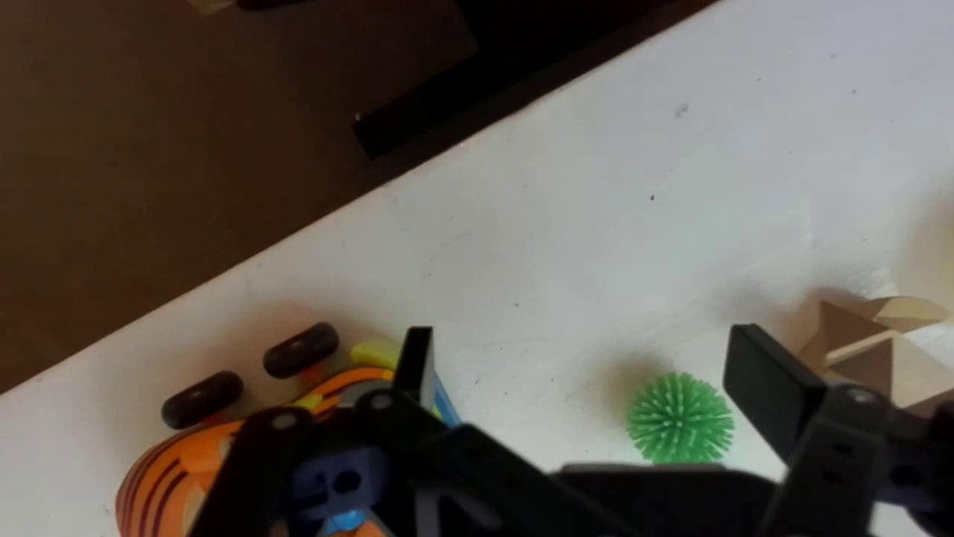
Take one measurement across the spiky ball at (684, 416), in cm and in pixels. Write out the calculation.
Actual span ≈ 3.9 cm
Endpoints: (628, 419), (732, 415)
Span in pixels = √((732 − 628)² + (419 − 415)²) = 104 px
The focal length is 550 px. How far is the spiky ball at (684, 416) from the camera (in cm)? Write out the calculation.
Depth = focal length × actual span / span in pixels = 550 × 3.9 / 104 = 20.6 cm
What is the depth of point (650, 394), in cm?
21.5
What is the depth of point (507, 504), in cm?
7.9
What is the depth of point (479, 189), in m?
0.225
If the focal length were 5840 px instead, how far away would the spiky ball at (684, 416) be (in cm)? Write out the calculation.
Depth = focal length × actual span / span in pixels = 5840 × 3.9 / 104 = 219.0 cm
